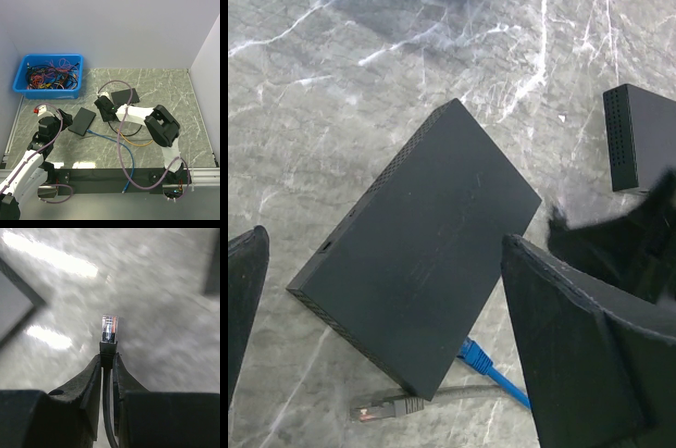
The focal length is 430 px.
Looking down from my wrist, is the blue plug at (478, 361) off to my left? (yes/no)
No.

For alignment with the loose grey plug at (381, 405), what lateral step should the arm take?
Left 0.4 centimeters.

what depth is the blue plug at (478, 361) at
Roughly 26.5 centimeters.

